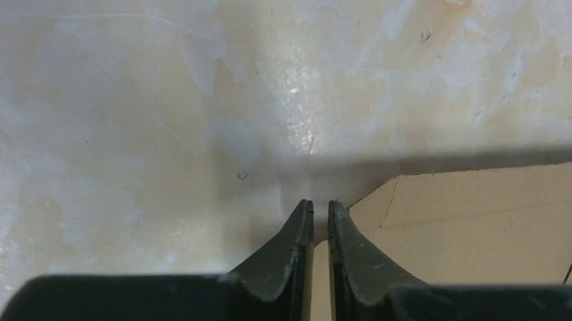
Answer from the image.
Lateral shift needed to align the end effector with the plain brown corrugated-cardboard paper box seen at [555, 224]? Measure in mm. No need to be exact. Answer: right by 157 millimetres
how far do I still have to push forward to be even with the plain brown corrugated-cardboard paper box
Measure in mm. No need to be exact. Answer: approx. 50 millimetres
